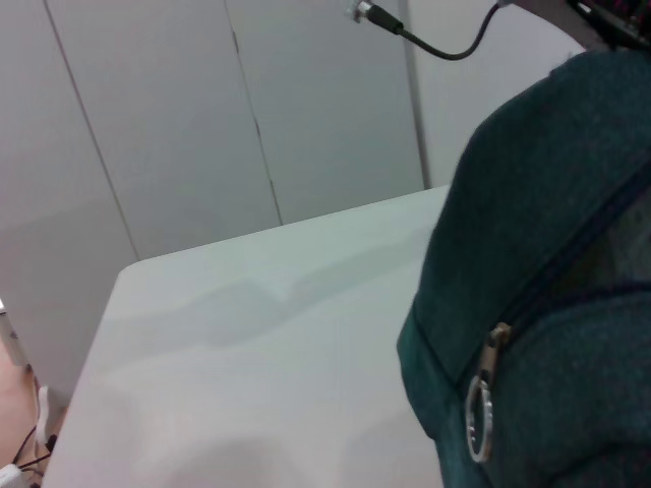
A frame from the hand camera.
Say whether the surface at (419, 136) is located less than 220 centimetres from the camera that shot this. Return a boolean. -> True
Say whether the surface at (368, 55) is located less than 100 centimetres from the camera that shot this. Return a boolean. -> False
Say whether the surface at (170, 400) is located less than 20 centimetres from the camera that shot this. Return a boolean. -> False
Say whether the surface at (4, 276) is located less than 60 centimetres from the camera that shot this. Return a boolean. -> False
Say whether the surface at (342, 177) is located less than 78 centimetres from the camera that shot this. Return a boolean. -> False
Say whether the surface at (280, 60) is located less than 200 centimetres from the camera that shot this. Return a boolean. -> True
